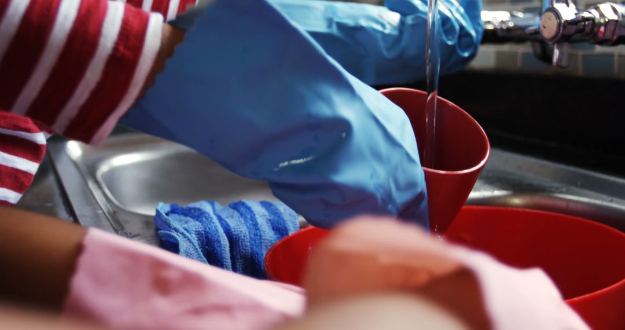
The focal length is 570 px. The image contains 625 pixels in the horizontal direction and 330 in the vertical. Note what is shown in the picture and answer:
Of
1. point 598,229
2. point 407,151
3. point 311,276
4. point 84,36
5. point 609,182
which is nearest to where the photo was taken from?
point 311,276

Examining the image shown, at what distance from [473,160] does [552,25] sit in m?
0.30

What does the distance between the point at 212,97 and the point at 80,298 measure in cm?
17

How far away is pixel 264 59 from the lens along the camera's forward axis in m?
0.42

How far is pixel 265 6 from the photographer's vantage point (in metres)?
0.41

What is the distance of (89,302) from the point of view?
0.30 meters

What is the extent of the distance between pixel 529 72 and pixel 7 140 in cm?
80

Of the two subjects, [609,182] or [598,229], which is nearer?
[598,229]

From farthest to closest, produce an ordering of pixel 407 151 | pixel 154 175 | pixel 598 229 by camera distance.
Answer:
pixel 154 175, pixel 598 229, pixel 407 151

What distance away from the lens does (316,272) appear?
240 mm

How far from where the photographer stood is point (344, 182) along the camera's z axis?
0.41 m

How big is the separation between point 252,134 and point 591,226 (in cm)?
36

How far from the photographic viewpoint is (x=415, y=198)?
45 centimetres

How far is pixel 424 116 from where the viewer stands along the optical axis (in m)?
0.57

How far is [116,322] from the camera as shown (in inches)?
11.4

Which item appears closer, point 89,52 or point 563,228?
point 89,52

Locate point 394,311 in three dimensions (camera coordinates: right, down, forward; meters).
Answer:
(0.03, 0.05, 0.21)

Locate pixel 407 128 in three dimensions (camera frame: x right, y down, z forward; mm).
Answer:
(79, -30, 470)

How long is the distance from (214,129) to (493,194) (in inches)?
20.1

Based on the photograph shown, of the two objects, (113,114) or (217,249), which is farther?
(217,249)

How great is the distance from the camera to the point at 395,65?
3.07 feet

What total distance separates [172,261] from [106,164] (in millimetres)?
807

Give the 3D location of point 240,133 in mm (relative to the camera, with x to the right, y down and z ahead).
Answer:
(-53, -23, 421)
